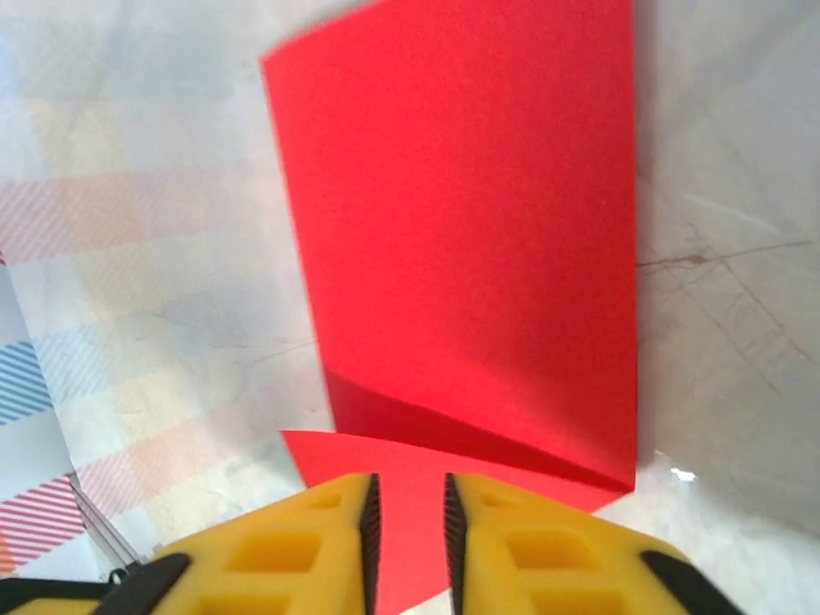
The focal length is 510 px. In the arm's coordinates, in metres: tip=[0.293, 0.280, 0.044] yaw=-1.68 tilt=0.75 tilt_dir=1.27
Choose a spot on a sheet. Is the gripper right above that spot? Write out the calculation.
Sheet: pixel (474, 231)
Where the gripper would land: (506, 428)
Gap right in the image: about -0.011 m
Gap up in the image: about 0.043 m
Image right, in the arm's axes = (cos(yaw), sin(yaw)) = (cos(-1.68), sin(-1.68)) = (-0.109, -0.994)
Image up, in the arm's axes = (-sin(yaw), cos(yaw)) = (0.994, -0.109)
Move = gap right * image right + gap up * image up = -0.011 * (-0.109, -0.994) + 0.043 * (0.994, -0.109) = (0.044, 0.006) m
New position = tip + move = (0.293, 0.280) + (0.044, 0.006) = (0.337, 0.286) m
Distance to move = sqrt(0.044^2 + 0.006^2) = 0.044 m
Lined up (within 0.02 m)? 0.044 >= 0.02, so no
